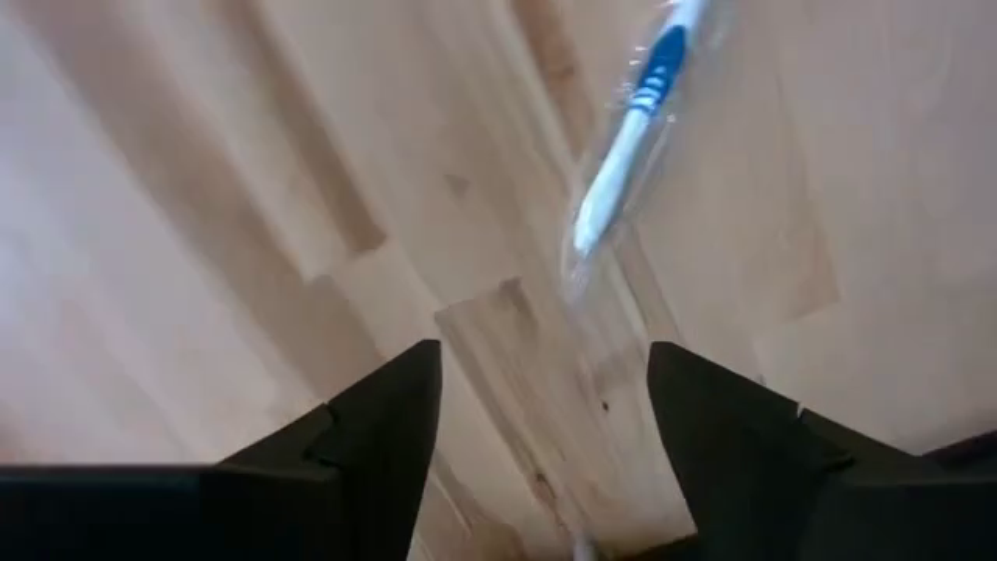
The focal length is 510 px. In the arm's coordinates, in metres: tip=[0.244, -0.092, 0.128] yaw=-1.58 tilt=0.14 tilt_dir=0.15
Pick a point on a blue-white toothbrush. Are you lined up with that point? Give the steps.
Blue-white toothbrush: pixel (603, 200)
Spot straight below the gripper: (531, 271)
Gap right in the picture ~ 0.031 m
Gap up in the picture ~ 0.032 m
Picture right, in the arm's axes = (cos(yaw), sin(yaw)) = (cos(-1.58), sin(-1.58)) = (-0.009, -1.000)
Picture up, in the arm's axes = (-sin(yaw), cos(yaw)) = (1.000, -0.009)
Move = gap right * picture right + gap up * picture up = 0.031 * (-0.009, -1.000) + 0.032 * (1.000, -0.009) = (0.032, -0.031) m
New position = tip + move = (0.244, -0.092) + (0.032, -0.031) = (0.276, -0.123) m
Distance to move = sqrt(0.032**2 + (-0.031)**2) = 0.045 m
Lined up (within 0.02 m)? 0.045 >= 0.02, so no
